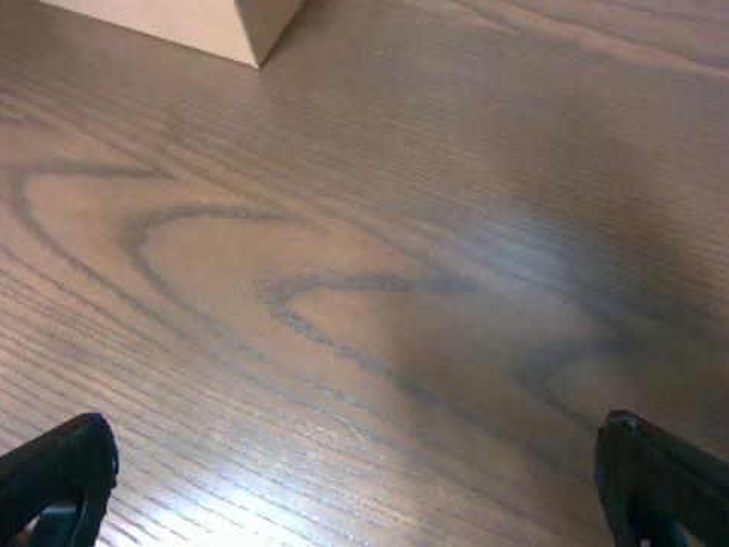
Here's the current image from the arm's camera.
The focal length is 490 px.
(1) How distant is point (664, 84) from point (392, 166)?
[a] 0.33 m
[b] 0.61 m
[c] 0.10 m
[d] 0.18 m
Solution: [d] 0.18 m
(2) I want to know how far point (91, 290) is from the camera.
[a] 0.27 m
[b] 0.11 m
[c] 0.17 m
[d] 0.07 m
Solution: [a] 0.27 m
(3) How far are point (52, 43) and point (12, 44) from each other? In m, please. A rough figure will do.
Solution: 0.03 m
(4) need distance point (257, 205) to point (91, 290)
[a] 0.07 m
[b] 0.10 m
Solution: [b] 0.10 m
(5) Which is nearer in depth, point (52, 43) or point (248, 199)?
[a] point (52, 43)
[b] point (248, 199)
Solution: [b] point (248, 199)
